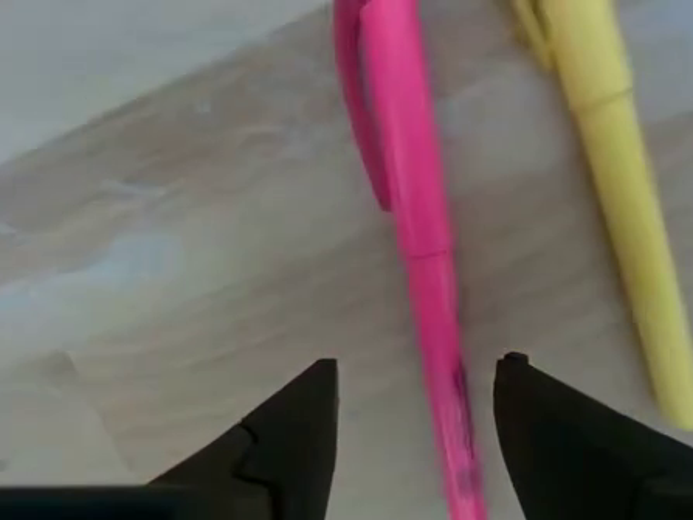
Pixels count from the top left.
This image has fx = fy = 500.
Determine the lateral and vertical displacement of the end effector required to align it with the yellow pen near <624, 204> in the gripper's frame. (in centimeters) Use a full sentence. Move the gripper 4.8 centimeters to the right and 3.4 centimeters up.
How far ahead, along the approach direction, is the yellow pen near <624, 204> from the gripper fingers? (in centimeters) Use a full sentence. To be level with the yellow pen near <624, 204>, the gripper must still advance 1.4 centimeters.
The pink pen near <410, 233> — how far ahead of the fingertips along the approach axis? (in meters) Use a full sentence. For the fingertips to be even with the pink pen near <410, 233>, the arm must advance 0.017 meters.
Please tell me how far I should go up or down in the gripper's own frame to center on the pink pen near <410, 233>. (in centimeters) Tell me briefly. Go 2.7 centimeters up.
